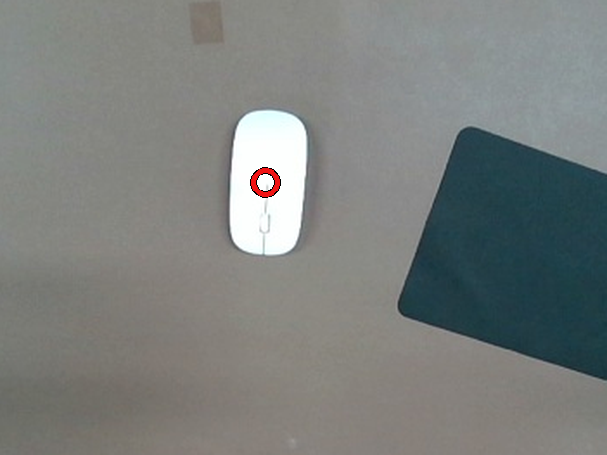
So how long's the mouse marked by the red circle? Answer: approximately 11.3 centimeters
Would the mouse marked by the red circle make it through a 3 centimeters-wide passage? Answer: no
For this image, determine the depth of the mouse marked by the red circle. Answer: approximately 52.3 centimeters
